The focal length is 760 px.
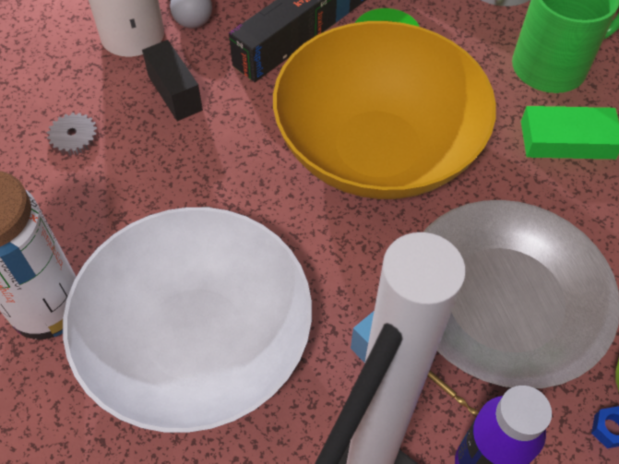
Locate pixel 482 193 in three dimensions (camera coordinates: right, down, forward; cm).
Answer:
(15.5, -3.5, 68.3)

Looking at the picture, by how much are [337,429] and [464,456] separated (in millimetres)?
280

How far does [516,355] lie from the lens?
1.950 ft

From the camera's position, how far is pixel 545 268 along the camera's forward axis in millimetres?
637

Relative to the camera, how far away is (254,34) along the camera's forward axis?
72.3cm

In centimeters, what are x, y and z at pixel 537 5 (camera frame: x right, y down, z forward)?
(20.7, -20.6, 68.9)

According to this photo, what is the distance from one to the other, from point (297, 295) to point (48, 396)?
0.207 meters

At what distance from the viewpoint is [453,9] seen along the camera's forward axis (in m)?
0.809

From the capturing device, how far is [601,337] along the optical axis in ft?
1.928

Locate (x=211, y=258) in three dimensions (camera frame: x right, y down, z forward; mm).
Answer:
(-82, 22, 629)

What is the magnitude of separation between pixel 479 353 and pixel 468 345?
1.1 centimetres

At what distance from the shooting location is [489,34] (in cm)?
78.9

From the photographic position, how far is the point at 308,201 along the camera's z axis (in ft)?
2.220

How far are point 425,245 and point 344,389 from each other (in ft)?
1.209

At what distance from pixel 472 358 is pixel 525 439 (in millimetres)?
133

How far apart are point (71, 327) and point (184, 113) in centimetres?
25.0

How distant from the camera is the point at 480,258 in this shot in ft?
2.107

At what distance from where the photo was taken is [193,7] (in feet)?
2.488
